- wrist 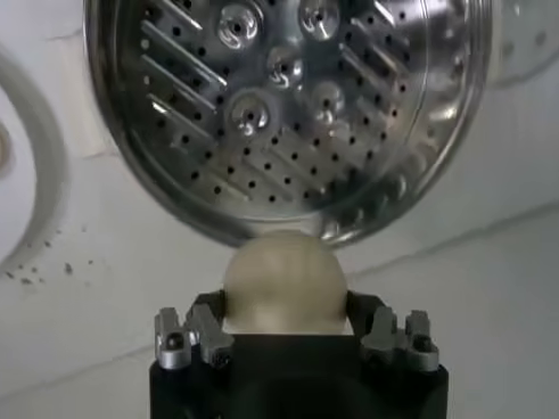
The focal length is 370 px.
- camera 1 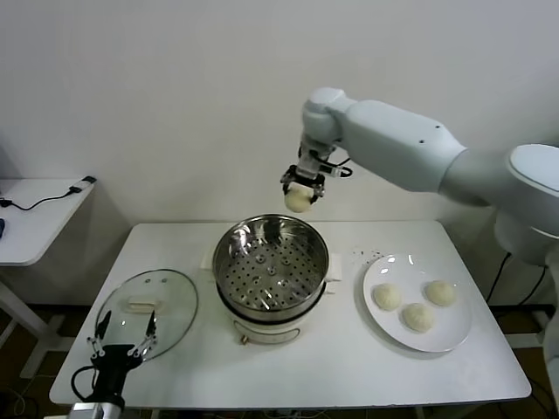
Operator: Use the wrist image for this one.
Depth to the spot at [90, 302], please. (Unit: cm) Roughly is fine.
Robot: 51
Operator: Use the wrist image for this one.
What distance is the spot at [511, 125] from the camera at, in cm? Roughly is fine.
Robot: 57
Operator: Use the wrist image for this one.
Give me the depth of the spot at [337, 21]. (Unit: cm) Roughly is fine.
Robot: 33
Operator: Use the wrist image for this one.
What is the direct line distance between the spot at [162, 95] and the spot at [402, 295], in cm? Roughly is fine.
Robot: 41
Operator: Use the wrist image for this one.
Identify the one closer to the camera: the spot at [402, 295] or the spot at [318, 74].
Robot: spot at [318, 74]
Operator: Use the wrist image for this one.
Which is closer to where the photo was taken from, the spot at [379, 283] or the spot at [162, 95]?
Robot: spot at [162, 95]
